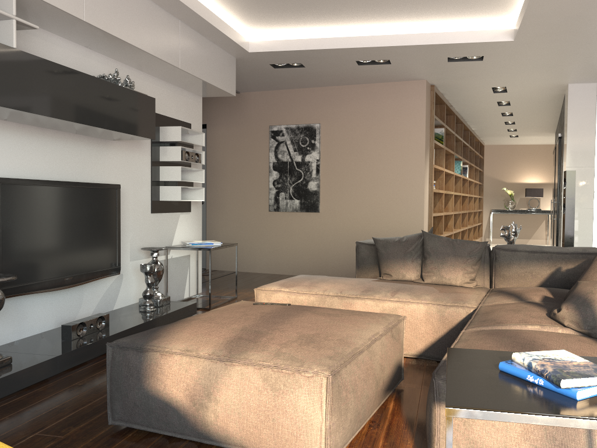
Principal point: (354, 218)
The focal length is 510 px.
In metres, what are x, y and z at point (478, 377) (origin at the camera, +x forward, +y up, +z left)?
(1.27, -0.39, -0.31)

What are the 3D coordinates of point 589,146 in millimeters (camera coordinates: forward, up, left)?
(6337, 892, -2902)

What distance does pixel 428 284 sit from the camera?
11.7ft

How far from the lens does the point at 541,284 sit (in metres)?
3.58

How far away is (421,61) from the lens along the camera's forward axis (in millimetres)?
5451

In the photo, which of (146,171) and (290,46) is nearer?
(146,171)

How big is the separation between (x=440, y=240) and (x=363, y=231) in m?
2.93

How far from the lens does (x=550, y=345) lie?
2.00 metres

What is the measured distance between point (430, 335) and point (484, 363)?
1.80 meters

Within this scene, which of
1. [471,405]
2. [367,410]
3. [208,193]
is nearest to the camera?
[471,405]

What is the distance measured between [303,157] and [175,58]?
8.99 feet

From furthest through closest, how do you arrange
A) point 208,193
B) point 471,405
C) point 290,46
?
1. point 208,193
2. point 290,46
3. point 471,405

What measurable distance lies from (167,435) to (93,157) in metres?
2.46

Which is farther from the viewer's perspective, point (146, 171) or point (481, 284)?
point (146, 171)

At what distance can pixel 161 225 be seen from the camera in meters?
4.75

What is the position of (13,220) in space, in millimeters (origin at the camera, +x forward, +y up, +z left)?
(2987, -11, 1991)

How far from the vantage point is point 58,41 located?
11.4 feet

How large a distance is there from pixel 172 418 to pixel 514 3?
4.03m

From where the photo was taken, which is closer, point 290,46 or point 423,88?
point 290,46

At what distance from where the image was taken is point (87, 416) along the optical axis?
2.34 m

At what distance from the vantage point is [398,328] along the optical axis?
2.67m

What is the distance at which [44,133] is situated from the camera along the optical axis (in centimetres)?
338

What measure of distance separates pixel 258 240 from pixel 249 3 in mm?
3470
